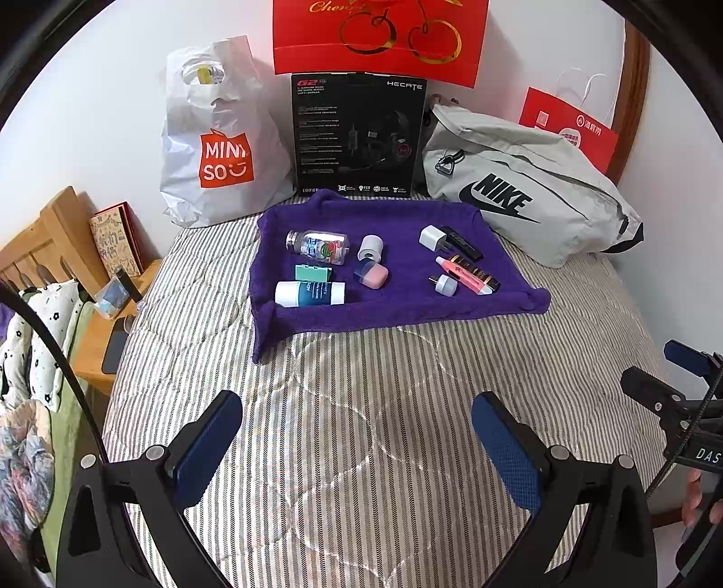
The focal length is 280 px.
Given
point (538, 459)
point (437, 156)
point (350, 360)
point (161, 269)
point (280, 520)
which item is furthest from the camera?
point (437, 156)

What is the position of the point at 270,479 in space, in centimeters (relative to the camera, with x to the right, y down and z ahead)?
(-7.7, 14.7, 20.5)

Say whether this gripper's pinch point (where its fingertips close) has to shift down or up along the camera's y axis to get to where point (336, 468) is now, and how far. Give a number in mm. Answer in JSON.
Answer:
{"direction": "down", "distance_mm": 101}

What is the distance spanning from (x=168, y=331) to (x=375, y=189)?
41.4 centimetres

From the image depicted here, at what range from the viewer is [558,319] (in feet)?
1.05

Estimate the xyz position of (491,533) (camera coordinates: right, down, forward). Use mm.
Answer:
(121, 199, 169)

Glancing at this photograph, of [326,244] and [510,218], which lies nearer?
[326,244]

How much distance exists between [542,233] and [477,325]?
209 millimetres

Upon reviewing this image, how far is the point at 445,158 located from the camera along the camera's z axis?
0.41 metres

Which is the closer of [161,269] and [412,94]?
[412,94]

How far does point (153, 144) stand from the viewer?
15.81 inches

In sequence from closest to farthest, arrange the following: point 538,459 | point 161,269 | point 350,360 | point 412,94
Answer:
point 538,459, point 350,360, point 412,94, point 161,269

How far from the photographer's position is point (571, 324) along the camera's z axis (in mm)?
317

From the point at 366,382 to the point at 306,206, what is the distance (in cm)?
27.5

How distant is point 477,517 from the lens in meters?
0.18

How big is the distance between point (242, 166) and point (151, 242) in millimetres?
496

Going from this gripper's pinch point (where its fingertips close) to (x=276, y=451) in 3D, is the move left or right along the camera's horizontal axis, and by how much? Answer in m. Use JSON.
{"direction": "left", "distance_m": 0.073}

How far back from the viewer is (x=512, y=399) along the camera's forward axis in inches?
10.00

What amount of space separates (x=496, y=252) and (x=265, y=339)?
0.33 metres

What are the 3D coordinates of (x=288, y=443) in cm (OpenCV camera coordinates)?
(-6.3, 11.9, 22.7)

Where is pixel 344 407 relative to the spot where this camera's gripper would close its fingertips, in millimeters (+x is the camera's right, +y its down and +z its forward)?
(-12, 55, 123)

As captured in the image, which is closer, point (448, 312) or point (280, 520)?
point (280, 520)

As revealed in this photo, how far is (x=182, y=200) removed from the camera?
1.216 feet

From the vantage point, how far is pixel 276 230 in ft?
1.24

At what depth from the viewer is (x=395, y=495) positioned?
0.656 feet

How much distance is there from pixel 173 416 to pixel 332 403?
0.17m

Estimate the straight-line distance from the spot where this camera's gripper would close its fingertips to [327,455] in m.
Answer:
0.13
